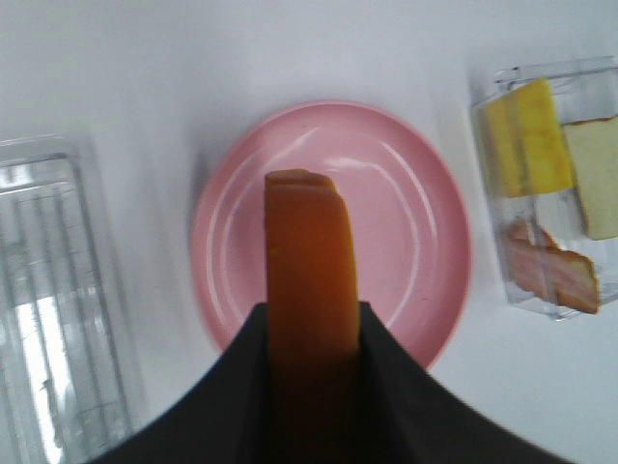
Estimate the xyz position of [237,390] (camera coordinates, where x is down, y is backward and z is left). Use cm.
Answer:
(3.0, -7.9, 1.2)

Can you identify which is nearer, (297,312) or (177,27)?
(297,312)

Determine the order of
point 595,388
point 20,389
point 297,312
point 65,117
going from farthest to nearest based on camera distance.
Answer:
point 595,388 > point 65,117 > point 20,389 > point 297,312

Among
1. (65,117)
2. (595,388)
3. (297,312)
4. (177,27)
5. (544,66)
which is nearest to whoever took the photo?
(297,312)

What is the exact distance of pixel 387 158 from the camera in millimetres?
363

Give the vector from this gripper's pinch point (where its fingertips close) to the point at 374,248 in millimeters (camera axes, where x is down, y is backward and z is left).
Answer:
(-3, -239, -51)

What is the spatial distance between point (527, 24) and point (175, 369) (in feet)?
1.39

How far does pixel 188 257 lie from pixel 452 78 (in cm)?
27.0

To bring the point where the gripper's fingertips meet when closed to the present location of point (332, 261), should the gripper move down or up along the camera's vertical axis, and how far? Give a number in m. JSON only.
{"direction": "up", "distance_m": 0.022}

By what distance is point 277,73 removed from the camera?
351mm

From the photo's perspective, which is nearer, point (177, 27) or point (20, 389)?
point (20, 389)

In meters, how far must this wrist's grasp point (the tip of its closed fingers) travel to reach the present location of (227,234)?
0.20

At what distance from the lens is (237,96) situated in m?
0.34

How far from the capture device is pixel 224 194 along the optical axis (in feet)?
1.04

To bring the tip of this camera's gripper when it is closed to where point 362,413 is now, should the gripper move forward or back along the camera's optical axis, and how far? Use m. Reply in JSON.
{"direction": "back", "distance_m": 0.024}

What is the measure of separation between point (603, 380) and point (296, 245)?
0.47 meters

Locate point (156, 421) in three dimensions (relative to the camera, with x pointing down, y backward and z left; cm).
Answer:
(3.1, -7.1, 2.2)

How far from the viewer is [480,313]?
0.40m

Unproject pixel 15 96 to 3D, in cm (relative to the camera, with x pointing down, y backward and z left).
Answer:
(-6.8, -28.6, 17.3)

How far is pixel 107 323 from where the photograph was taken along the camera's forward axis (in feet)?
0.95

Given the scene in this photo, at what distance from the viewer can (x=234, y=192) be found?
320 millimetres

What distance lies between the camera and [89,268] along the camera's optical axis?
0.949 ft

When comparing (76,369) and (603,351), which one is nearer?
(76,369)

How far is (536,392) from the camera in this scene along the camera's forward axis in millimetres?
415

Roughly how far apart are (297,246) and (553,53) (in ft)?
1.51

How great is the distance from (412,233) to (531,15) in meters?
0.25

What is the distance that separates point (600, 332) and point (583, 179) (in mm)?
146
